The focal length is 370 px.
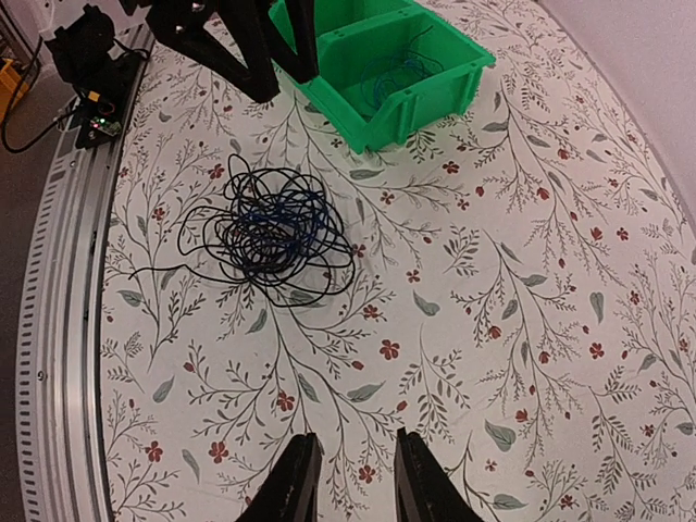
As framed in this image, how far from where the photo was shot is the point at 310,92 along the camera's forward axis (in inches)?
14.63

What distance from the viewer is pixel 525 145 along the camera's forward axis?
1.258 ft

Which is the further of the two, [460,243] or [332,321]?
[460,243]

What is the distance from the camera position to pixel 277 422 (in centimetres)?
27.7

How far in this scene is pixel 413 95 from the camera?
0.313 m

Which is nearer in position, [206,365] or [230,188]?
[206,365]

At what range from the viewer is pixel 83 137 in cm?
40.0

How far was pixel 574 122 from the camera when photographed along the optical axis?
0.401 meters

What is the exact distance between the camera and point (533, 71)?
441 mm

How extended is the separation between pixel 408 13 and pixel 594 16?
377 mm

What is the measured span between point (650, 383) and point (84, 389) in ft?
1.846

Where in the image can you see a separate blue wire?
[404, 69]

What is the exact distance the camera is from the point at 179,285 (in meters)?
0.326

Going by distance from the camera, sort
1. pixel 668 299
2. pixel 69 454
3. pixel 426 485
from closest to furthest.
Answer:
pixel 426 485 < pixel 69 454 < pixel 668 299

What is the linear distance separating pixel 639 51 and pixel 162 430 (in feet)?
2.509

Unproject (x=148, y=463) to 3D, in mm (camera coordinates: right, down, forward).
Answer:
(-178, 181, 259)

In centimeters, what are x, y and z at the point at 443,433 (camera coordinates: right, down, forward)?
(7.6, 14.1, 27.1)

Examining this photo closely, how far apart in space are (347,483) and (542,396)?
0.180m
